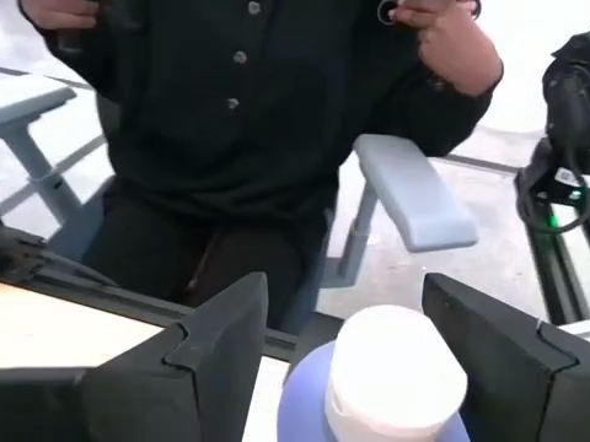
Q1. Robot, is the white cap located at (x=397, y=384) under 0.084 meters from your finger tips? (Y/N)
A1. Y

